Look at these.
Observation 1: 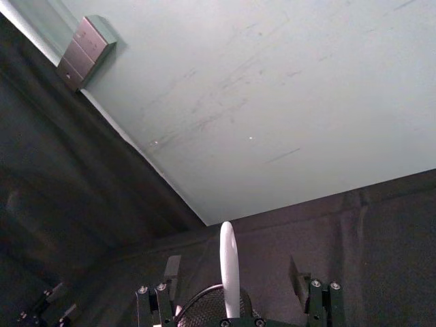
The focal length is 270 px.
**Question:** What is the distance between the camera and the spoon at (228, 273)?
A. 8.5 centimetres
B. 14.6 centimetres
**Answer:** B

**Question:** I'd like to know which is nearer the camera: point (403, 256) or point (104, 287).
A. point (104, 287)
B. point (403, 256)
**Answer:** B

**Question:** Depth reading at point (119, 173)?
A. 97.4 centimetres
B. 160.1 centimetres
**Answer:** A

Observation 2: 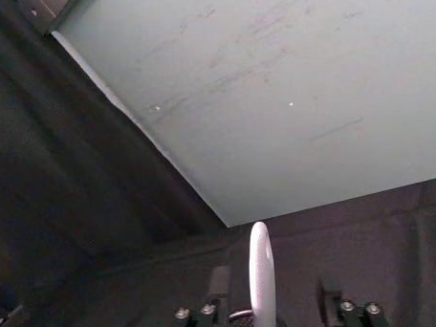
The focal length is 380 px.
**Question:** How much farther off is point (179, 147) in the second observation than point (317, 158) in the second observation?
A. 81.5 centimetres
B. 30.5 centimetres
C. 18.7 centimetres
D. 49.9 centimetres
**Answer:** C

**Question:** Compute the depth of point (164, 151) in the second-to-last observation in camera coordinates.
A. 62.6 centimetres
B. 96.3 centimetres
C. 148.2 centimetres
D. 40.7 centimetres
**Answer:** B

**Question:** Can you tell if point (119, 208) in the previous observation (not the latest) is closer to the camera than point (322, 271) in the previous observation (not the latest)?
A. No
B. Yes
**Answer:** A

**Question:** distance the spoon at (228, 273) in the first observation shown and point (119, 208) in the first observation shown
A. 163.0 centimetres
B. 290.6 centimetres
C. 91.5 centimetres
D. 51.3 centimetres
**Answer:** C

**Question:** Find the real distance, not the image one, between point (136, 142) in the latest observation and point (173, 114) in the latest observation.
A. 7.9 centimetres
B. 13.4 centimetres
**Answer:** B

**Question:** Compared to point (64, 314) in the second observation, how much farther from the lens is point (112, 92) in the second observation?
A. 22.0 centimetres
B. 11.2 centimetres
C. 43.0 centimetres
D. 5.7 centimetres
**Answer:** A

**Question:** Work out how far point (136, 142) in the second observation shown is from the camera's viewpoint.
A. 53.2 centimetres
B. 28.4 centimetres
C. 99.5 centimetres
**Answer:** C

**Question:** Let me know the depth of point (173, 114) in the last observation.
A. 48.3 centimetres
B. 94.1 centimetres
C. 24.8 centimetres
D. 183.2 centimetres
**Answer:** B

